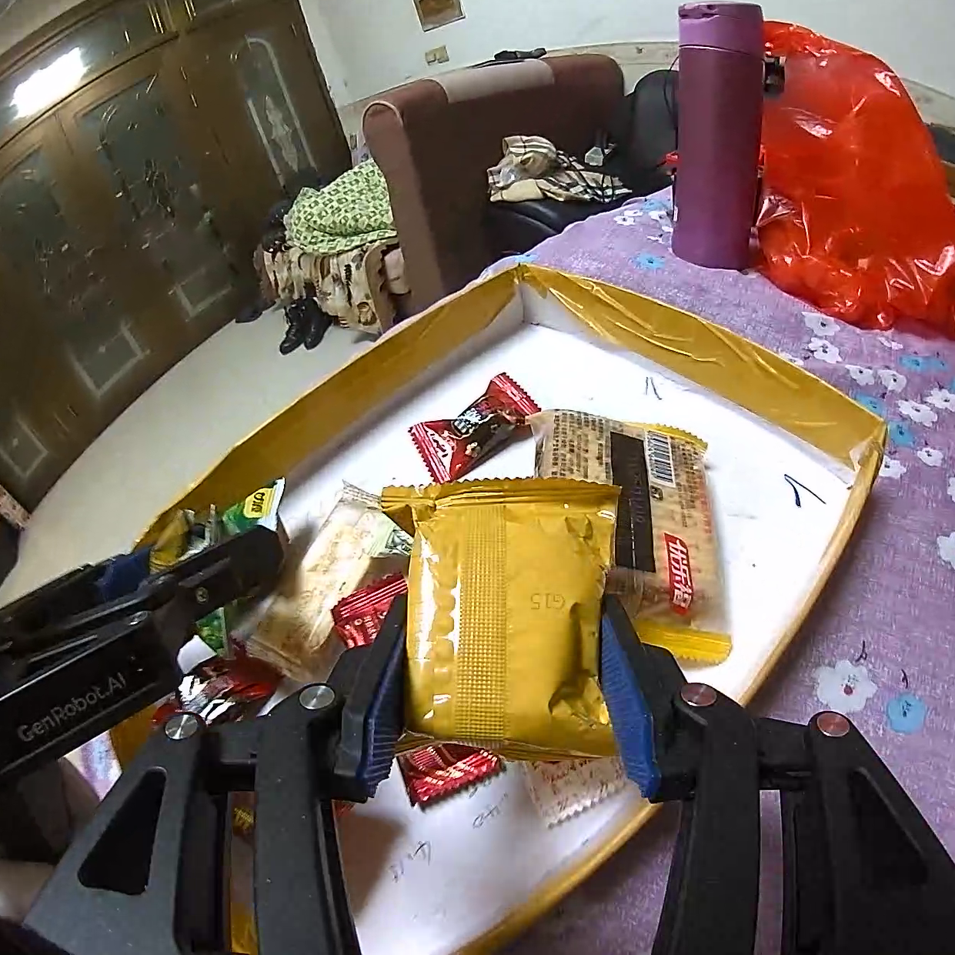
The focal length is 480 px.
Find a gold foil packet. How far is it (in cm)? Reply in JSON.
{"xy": [505, 608], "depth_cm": 10.1}
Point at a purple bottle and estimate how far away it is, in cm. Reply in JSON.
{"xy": [718, 130], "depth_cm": 23.3}
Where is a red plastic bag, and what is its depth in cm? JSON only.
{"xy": [853, 177], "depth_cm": 19.8}
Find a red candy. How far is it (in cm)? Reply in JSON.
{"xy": [475, 427], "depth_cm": 22.4}
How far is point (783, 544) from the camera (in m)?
0.169
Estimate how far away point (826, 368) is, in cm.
22.3
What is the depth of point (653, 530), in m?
0.156
